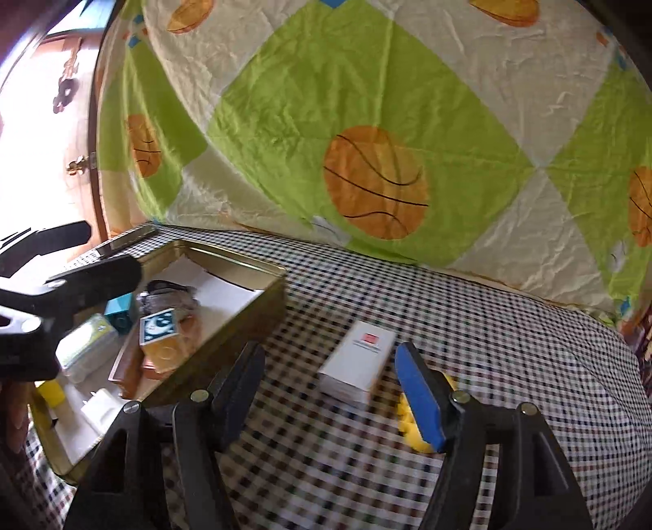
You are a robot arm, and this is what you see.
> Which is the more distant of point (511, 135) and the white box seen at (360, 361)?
point (511, 135)
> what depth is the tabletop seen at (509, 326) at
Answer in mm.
approximately 268 mm
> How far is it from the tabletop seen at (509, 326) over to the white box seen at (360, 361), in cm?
approximately 23.0 cm
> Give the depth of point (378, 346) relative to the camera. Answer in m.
approximately 0.206 m
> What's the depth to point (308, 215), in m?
approximately 0.386 m
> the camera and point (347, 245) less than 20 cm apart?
nope
